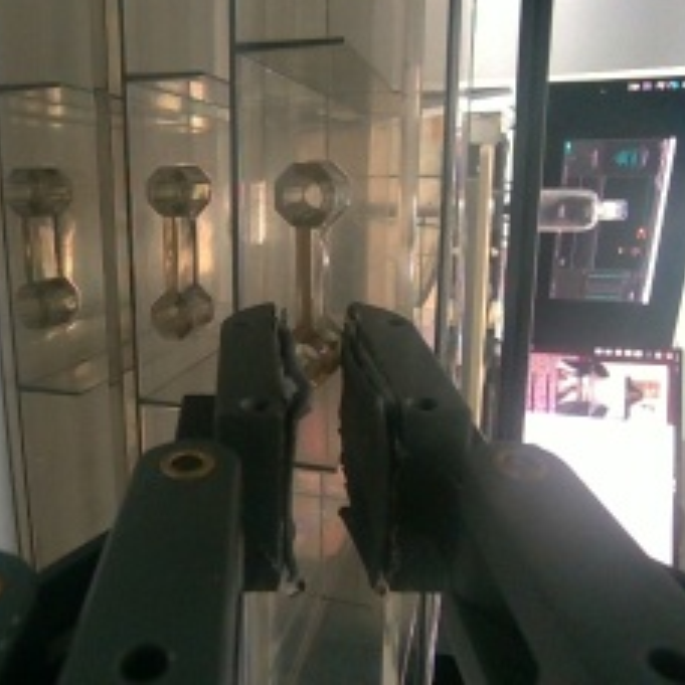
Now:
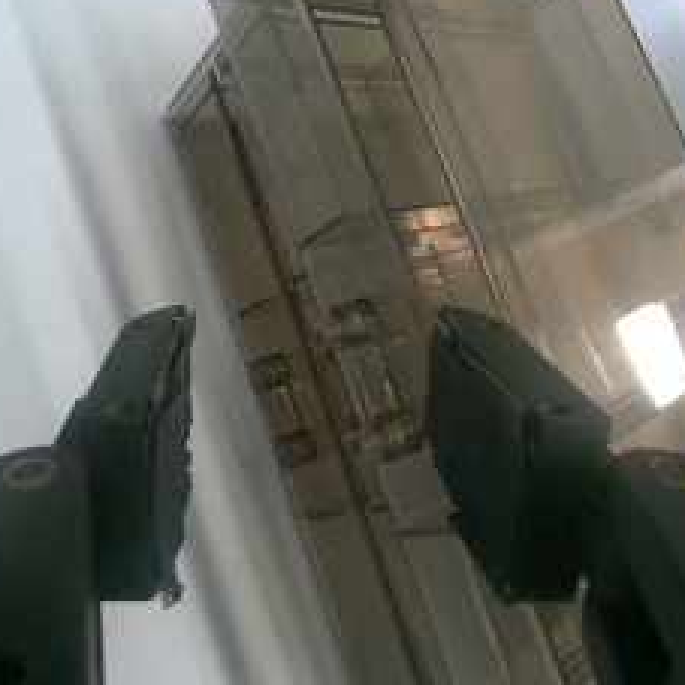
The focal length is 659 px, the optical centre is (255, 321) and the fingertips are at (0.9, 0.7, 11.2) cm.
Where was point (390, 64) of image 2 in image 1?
out of view
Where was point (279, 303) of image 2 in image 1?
[85, 100]
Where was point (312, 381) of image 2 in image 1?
[99, 222]
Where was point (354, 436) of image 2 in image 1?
[144, 306]
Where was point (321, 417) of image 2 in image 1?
[96, 267]
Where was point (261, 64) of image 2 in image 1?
out of view
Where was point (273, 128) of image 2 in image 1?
out of view
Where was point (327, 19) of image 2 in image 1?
out of view
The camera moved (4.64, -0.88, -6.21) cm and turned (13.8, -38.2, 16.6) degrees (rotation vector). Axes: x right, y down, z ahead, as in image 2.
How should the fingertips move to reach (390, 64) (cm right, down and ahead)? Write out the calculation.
Match in image 1: out of view, so can't triangulate
Estimated depth ≈ 15.9 cm
Right of the camera = (x - centre x) · depth / focal length = (390 - 255) · 15.9 / 659 = 3.3 cm
Down from the camera = (y - centre y) · depth / focal length = (64 - 321) · 15.9 / 659 = -6.2 cm
From the fingertips = (right, down, depth) - fingertips = (3.3, -6.2, 15.9) - (0.9, 0.7, 11.2) = (2.4, -6.9, 4.7) cm
Would closing now pinch that exact spot? no
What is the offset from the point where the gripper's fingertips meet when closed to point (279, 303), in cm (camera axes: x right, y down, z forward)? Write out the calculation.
Match in image 1: (85, 100)
Lens distortion: small
Corrected for the turn = (85, 100) rotated by (-13.8, 38.2, -16.6) degrees = (503, 256)
Disparity in x = 503 - 279 = 224 px
Pixels from centre = 503 - 255 = 248 px
Depth = (focal length · move right - pixels from centre · move ahead) / disparity = (659 · 4.64 - 248 · (-6.21)) / 224 = (3057.76 - (-1540.08)) / 224 = 4597.84 / 224 = 20.5 cm
Right of the camera = (x - centre x) · depth / focal length = (279 - 255) · 20.5 / 659 = 0.7 cm
Down from the camera = (y - centre y) · depth / focal length = (303 - 321) · 20.5 / 659 = -0.6 cm
From the fingertips = (right, down, depth) - fingertips = (0.7, -0.6, 20.5) - (0.9, 0.7, 11.2) = (-0.2, -1.3, 9.3) cm
Would closing now pinch that exact spot? no
